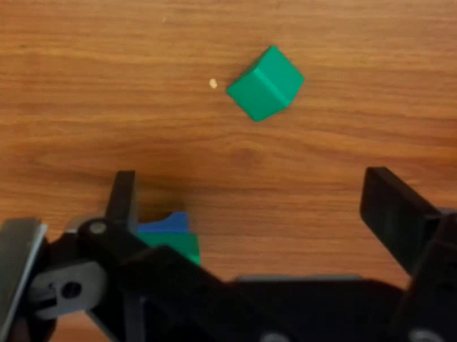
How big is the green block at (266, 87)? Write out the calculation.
Actual size ≈ 3.9 cm
Edge pixels: (243, 110), (291, 64)
Size in the image = √((291 − 243)² + (110 − 64)²) = 66 px
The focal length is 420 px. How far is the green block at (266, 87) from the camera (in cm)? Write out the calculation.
Depth = focal length × actual size ÷ size in the image = 420 × 3.9 ÷ 66 = 24.8 cm
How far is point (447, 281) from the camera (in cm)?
8.6
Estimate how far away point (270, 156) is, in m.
0.26
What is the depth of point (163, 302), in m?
0.08
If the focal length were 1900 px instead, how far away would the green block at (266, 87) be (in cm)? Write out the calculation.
Depth = focal length × actual size ÷ size in the image = 1900 × 3.9 ÷ 66 = 112.3 cm
